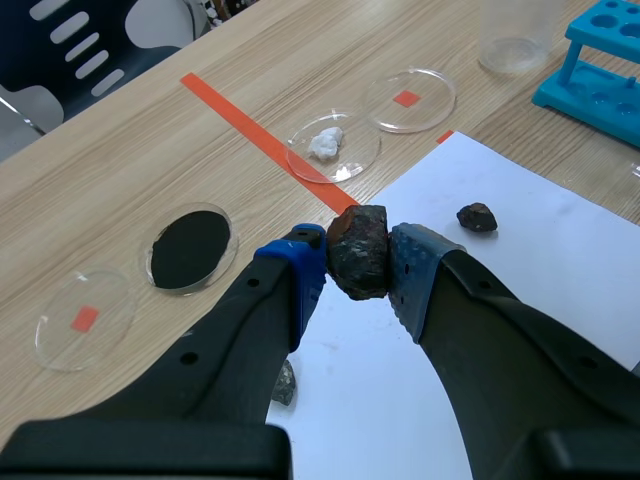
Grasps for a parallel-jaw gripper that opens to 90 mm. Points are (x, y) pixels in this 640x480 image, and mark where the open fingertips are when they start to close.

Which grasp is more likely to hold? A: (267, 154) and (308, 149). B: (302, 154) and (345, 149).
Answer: B

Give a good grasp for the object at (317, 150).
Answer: [[303, 164], [350, 125]]

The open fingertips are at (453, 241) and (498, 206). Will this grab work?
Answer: Yes

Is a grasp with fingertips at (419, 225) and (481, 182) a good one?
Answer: No

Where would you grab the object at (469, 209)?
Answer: [[459, 239], [492, 208]]

